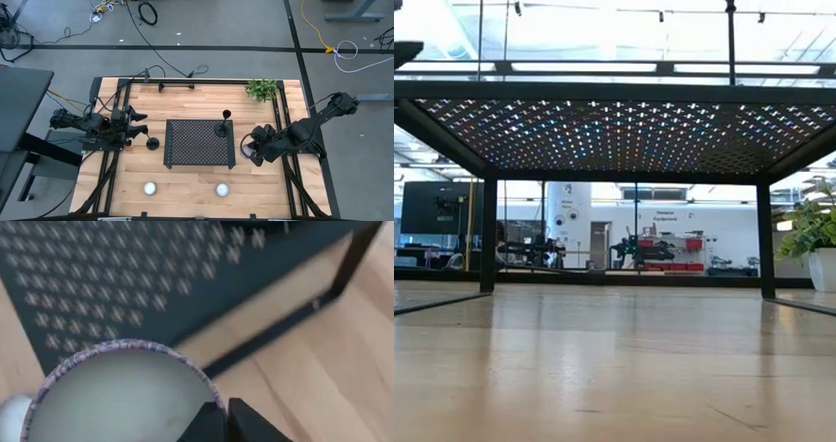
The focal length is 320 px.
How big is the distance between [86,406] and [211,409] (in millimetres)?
46

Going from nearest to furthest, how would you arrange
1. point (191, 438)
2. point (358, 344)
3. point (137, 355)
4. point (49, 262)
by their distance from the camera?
point (191, 438)
point (137, 355)
point (49, 262)
point (358, 344)

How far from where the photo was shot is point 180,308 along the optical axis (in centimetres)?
16.7

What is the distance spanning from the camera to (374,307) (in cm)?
28.9

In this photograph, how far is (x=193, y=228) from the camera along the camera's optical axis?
181 mm

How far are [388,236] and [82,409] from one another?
1.037ft

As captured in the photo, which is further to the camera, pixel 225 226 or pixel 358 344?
pixel 358 344

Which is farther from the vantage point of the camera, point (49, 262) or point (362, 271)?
point (362, 271)

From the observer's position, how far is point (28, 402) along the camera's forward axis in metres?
0.282

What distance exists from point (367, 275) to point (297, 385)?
121mm

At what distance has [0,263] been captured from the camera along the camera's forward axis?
0.653ft

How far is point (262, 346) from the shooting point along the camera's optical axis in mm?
295

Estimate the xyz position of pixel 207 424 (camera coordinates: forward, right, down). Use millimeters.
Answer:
(80, 3, 24)

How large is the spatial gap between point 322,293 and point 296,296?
0.023 meters

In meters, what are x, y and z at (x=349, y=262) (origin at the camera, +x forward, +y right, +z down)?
(0.248, 0.115, -0.052)

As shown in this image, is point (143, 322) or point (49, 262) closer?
point (143, 322)

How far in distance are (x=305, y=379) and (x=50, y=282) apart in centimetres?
21.5

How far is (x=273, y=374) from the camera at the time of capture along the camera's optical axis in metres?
0.286

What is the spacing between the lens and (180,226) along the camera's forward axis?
18.2 centimetres

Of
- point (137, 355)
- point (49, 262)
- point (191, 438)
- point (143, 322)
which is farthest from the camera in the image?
point (49, 262)

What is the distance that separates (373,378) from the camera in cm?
27.1

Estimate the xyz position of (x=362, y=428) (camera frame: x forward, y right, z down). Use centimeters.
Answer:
(26.1, 13.8, 8.1)
